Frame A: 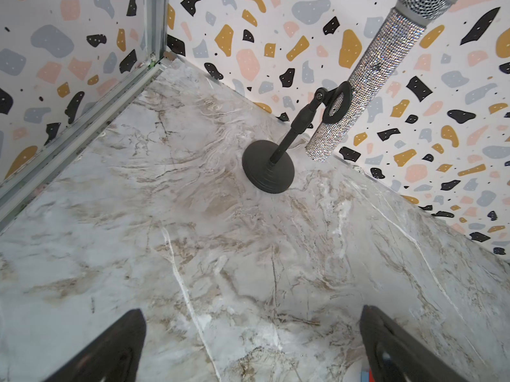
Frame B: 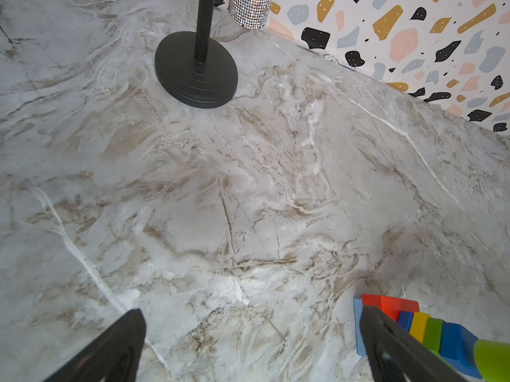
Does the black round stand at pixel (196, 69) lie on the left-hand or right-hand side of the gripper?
Left.
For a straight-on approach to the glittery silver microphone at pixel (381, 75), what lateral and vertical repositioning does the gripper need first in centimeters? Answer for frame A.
Right: 14.6 cm, up: 9.3 cm.
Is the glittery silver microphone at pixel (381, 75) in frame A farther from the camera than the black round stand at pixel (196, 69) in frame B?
No.
